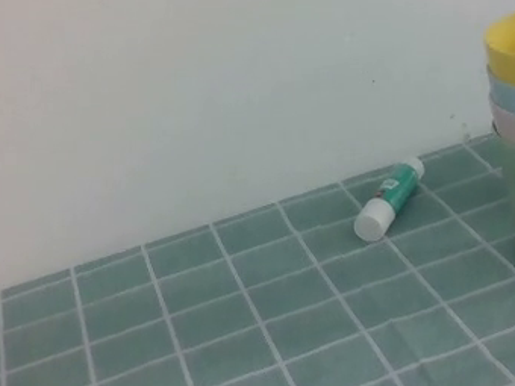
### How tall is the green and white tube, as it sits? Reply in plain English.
I'd say 19 millimeters.

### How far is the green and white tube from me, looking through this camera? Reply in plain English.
Its depth is about 603 millimeters.

